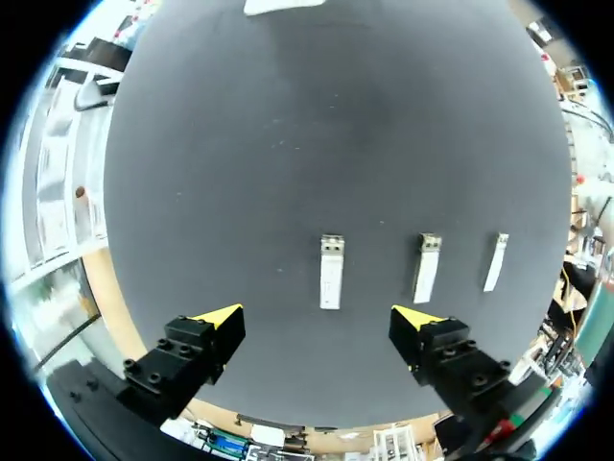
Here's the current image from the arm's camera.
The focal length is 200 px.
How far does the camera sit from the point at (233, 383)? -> 18.7 centimetres.
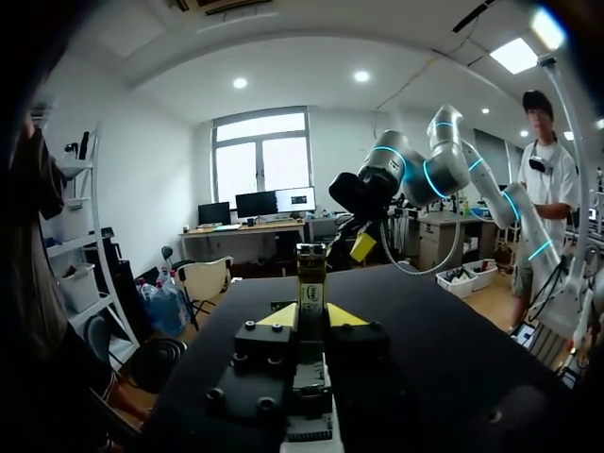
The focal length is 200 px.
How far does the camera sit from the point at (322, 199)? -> 304.9 centimetres.
